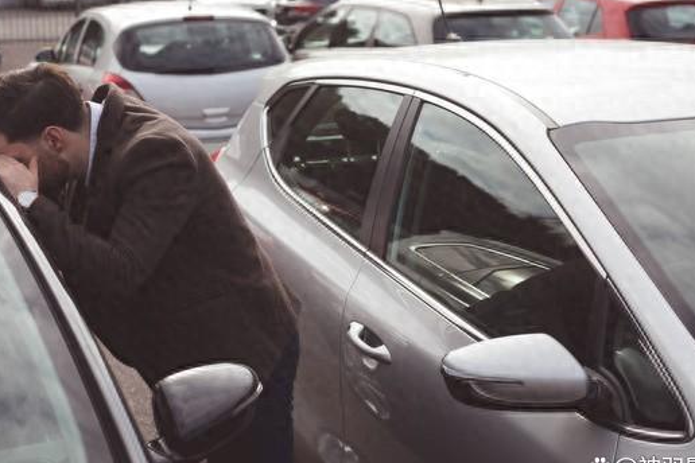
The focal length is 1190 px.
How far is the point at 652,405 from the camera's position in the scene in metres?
2.30

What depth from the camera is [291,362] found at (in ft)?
10.1

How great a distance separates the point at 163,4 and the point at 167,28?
77 centimetres

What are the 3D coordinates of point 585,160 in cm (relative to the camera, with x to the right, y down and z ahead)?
(53, -16, 267)

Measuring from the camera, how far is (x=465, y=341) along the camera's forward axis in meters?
2.77

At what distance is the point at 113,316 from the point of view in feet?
9.92

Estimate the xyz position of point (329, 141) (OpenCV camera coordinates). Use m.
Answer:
(-0.06, -0.29, 3.78)

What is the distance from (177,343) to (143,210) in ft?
1.25

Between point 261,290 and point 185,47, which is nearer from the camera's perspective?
point 261,290

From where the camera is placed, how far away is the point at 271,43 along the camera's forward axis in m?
9.94

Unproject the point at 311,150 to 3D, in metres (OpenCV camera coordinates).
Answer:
(-0.12, -0.27, 3.90)

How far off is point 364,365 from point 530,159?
718 millimetres

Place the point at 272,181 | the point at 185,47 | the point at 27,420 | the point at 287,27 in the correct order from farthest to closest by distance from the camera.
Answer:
the point at 287,27 > the point at 185,47 > the point at 272,181 > the point at 27,420

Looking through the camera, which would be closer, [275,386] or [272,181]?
[275,386]

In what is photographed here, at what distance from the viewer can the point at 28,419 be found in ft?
7.08

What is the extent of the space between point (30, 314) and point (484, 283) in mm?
1132

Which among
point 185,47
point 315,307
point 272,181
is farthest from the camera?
point 185,47

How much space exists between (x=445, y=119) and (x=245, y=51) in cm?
672

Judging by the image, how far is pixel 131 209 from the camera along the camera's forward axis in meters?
2.81

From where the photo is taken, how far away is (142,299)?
9.70ft

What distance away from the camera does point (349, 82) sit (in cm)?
375

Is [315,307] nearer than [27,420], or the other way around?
[27,420]

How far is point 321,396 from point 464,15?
260 inches
